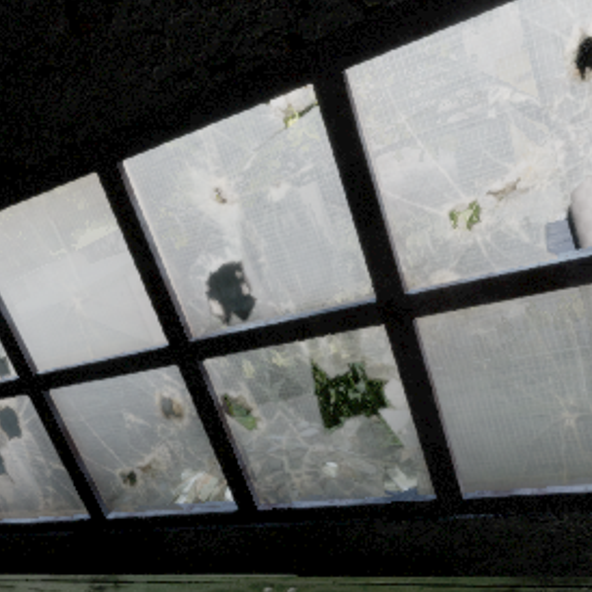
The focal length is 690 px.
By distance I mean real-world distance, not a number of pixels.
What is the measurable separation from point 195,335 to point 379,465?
5.97 meters

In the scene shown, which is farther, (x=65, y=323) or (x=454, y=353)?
(x=454, y=353)

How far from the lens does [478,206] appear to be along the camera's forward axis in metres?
22.8

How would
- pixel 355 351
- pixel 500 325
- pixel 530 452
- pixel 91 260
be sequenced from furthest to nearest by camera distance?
pixel 91 260
pixel 355 351
pixel 500 325
pixel 530 452

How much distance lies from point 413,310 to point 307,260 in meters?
17.9

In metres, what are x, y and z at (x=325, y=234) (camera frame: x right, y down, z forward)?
(0.83, -1.81, 22.92)

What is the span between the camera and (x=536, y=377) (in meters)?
10.8

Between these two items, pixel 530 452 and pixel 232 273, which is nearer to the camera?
pixel 530 452

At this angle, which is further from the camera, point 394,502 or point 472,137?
point 472,137

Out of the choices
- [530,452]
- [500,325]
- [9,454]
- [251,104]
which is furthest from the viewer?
[500,325]

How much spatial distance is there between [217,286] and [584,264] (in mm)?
16559

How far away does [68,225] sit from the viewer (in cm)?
1900

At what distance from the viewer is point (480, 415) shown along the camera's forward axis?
1013 centimetres

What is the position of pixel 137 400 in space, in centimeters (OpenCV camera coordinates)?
(-310, 207, 1297)

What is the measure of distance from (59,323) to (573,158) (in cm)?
812

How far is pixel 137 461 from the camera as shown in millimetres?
12574

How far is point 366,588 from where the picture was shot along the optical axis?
2.79 meters

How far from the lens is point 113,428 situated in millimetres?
12205

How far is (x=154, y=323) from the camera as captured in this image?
14.0 metres

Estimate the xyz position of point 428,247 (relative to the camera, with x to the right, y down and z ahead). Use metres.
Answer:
(3.78, -1.25, 21.01)

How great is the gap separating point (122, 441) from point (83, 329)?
85.7 inches

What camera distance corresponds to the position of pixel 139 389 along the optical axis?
13.1 meters

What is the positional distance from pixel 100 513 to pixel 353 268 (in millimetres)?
16062
